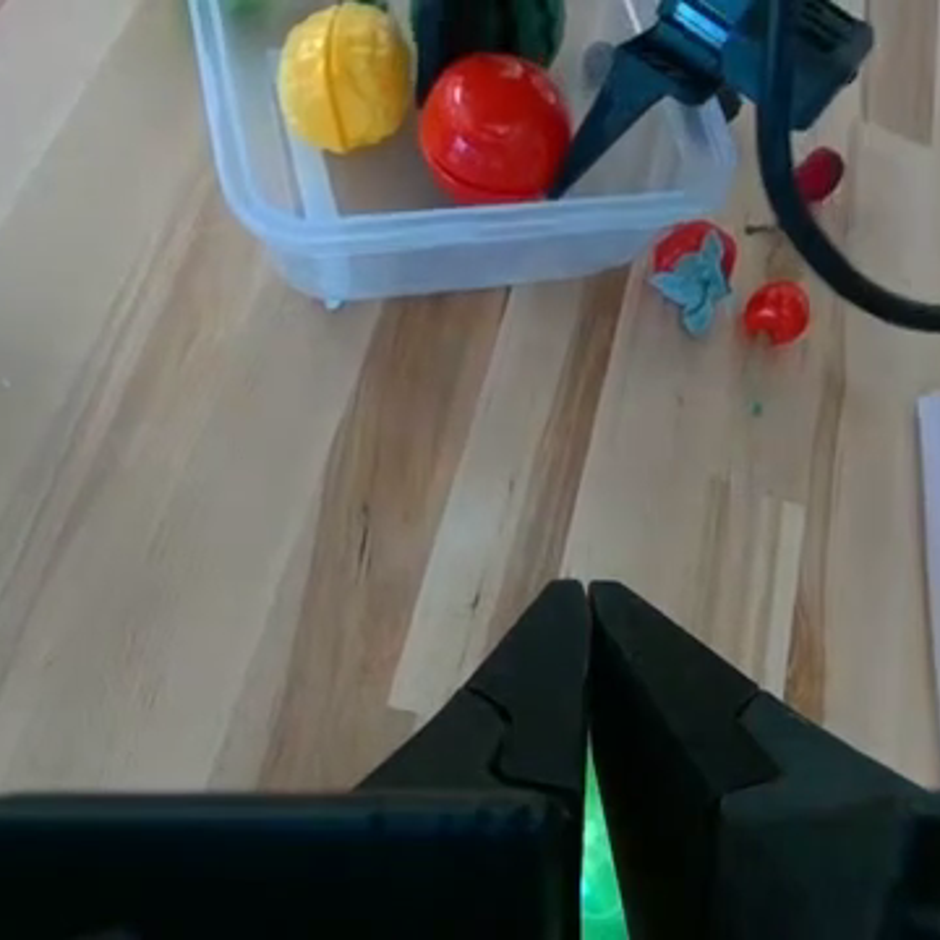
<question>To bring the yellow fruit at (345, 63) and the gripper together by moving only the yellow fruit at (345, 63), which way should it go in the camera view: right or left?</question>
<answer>Right.</answer>
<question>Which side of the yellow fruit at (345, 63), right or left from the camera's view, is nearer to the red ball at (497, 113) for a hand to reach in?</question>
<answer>Right.</answer>
